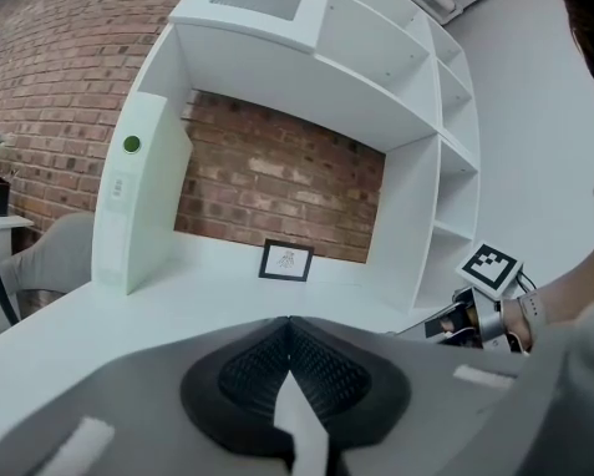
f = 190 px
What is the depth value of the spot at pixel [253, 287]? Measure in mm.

442

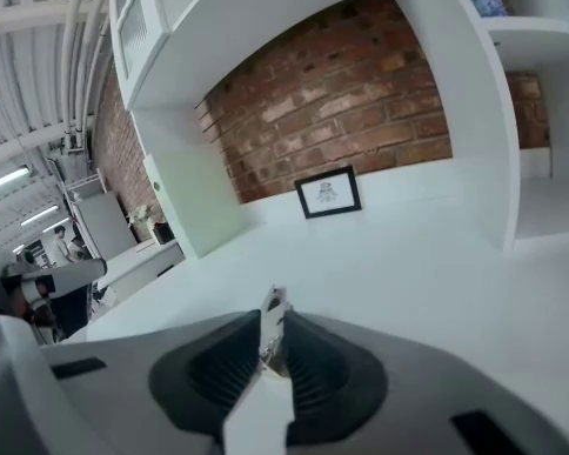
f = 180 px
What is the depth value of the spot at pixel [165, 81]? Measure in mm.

335

